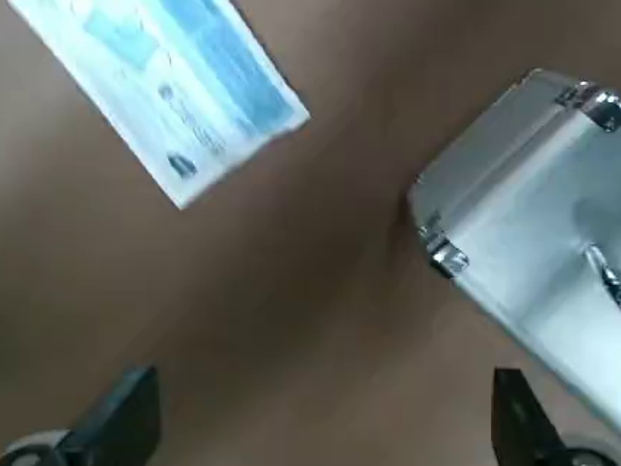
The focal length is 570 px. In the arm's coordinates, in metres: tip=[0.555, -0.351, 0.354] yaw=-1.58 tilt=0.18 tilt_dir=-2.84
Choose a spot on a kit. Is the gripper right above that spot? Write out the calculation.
Kit: pixel (620, 272)
Spot straight below the gripper: (333, 132)
Error right in the picture ≈ 0.187 m
Error up in the picture ≈ -0.067 m
Picture right, in the arm's axes = (cos(yaw), sin(yaw)) = (cos(-1.58), sin(-1.58)) = (-0.009, -1.000)
Picture up, in the arm's axes = (-sin(yaw), cos(yaw)) = (1.000, -0.009)
Move = error right × picture right + error up × picture up = 0.187 × (-0.009, -1.000) + (-0.067) × (1.000, -0.009) = (-0.069, -0.186) m
Target = tip + move = (0.555, -0.351) + (-0.069, -0.186) = (0.486, -0.537) m
Distance to move = √((-0.069)² + (-0.186)²) = 0.198 m
Lined up (within 0.02 m)? 0.198 ≥ 0.02, so no
